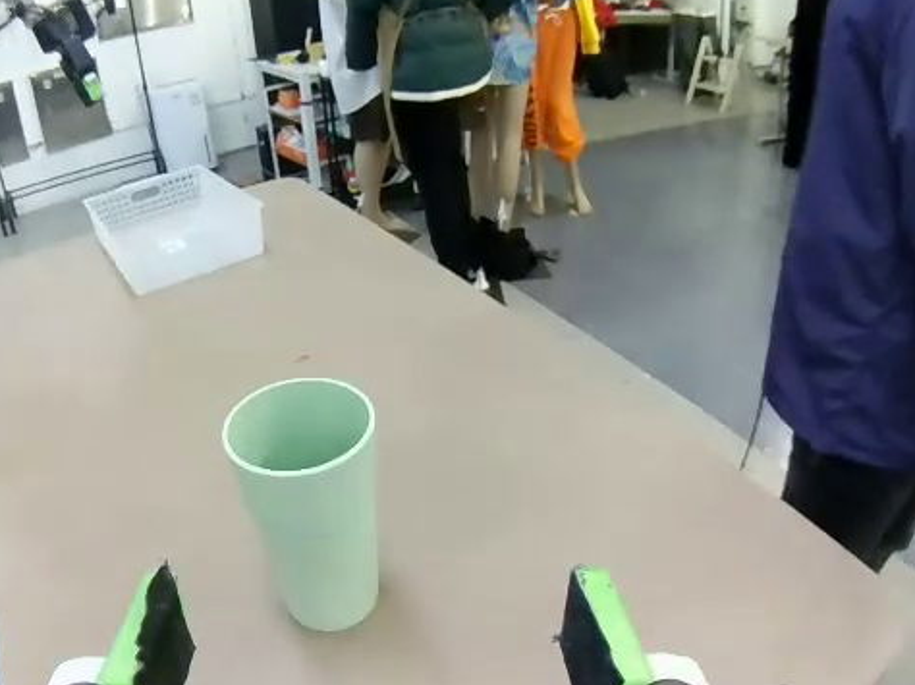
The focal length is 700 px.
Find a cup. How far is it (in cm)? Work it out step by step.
Pixel: (307, 502)
Edges: (247, 506), (374, 504)
Size in the image = sqrt((374 - 247)**2 + (506 - 504)**2) = 127 px
Physical size ~ 7.3 cm
Depth = focal length * physical size / size in the image = 700 * 7.3 / 127 = 40.2 cm
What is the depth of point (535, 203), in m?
3.047
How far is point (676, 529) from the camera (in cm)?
49.5
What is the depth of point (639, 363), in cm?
206.9
